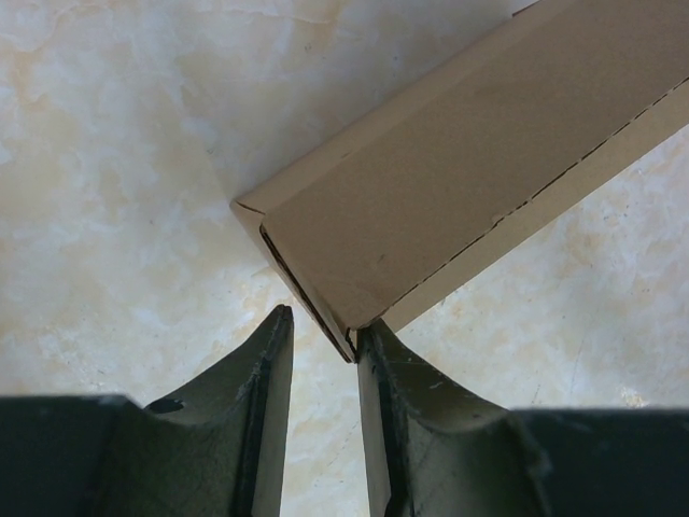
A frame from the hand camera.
Quick check: how far is the surface at 257,343 from the surface at 328,265 (mm)?
=> 59
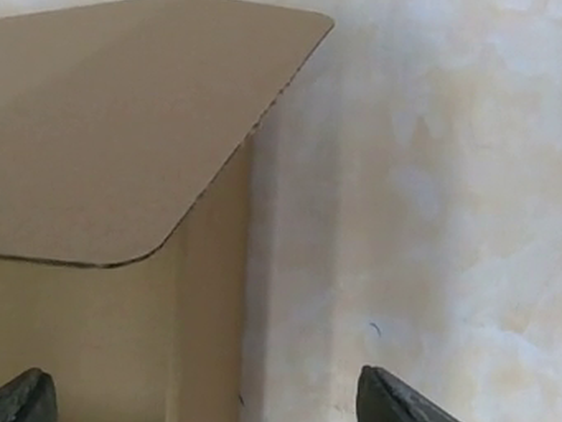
Quick check: how far is the surface at 374,147 from the surface at 238,290 (mm)?
=> 82
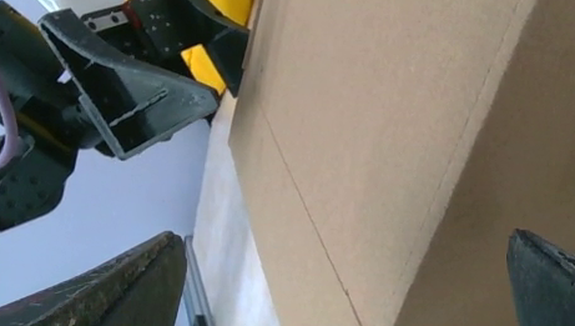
Quick check: how far is the surface at 24,161 from the surface at 378,128 (mm)?
=> 355
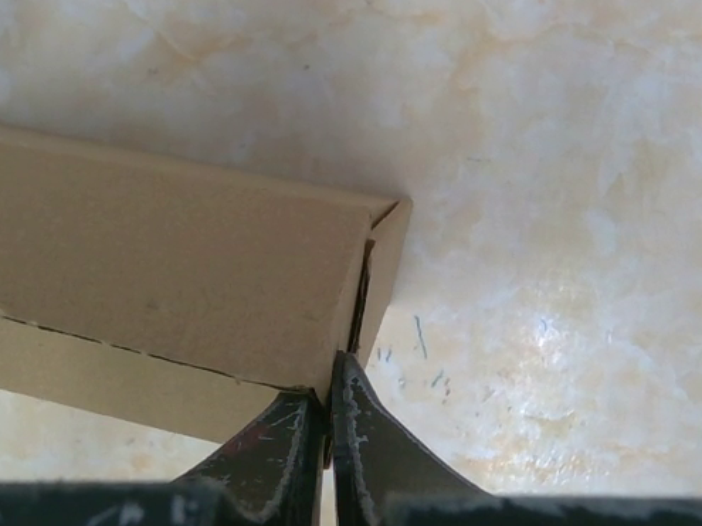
Quick check: how far is the surface at 419,475 from the surface at 505,469 (mm)?
=> 287
